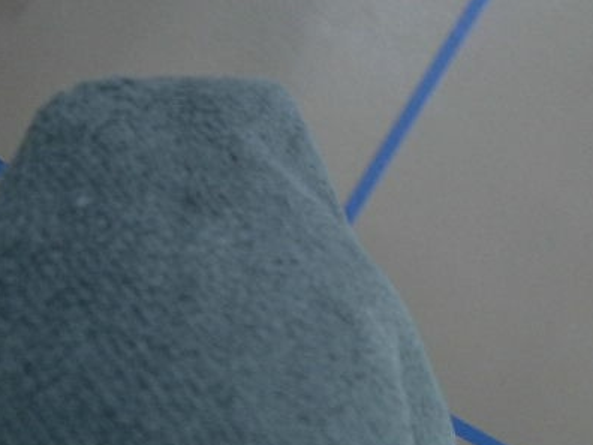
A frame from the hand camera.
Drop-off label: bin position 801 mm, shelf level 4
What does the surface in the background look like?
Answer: It is a plain, smooth greyish-beige surface with blue stripes on it.
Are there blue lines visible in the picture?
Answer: Yes, there are.
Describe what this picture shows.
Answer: A fuzzy grey-green piece of fabric fills much of the view, in front of a plain greyish-beige surface marked with blue lines.
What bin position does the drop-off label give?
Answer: 801 mm
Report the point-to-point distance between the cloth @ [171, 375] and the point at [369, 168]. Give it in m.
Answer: 0.343
